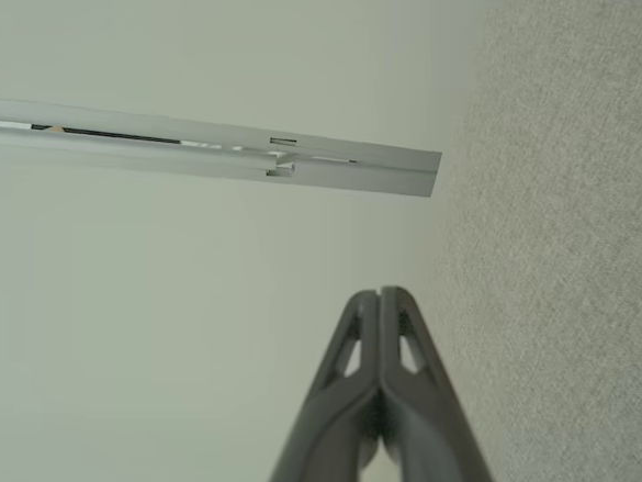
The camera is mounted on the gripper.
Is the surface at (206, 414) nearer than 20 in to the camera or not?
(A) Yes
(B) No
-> (B) No
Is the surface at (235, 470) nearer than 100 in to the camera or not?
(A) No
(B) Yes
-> (B) Yes
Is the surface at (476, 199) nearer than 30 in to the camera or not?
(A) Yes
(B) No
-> (A) Yes
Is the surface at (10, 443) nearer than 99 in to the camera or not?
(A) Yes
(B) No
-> (A) Yes
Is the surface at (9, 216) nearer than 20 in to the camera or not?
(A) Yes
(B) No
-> (B) No
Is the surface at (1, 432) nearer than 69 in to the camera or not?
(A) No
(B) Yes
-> (B) Yes
